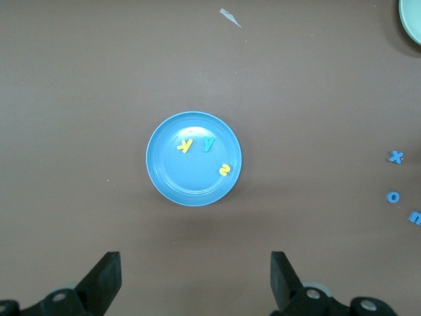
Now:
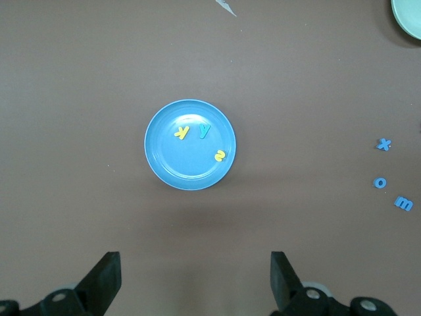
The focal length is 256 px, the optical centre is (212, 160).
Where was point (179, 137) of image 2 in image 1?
[183, 150]
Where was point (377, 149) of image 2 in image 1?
[389, 161]
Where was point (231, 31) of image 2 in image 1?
[235, 42]
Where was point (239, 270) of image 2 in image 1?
[246, 291]
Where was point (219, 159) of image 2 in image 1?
[224, 173]
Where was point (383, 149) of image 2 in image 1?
[395, 161]
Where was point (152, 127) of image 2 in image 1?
[154, 140]
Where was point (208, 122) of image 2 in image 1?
[212, 135]
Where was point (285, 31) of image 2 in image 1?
[291, 42]
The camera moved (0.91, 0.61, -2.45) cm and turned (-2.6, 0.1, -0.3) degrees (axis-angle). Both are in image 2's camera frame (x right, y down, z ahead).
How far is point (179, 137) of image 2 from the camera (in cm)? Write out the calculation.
In image 1: (183, 150)
Lens distortion: small
Corrected for the turn = (183, 150) rotated by (2.6, -0.1, 0.3) degrees = (183, 138)
Disparity in x = 183 - 179 = 4 px, too small to triangulate
Depth ≈ 56.3 cm
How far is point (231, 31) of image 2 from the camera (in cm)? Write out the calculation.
In image 1: (235, 42)
Lens distortion: small
Corrected for the turn = (235, 42) rotated by (2.6, -0.1, 0.3) degrees = (236, 28)
Disparity in x = 236 - 231 = 5 px, too small to triangulate
Depth ≈ 53.7 cm
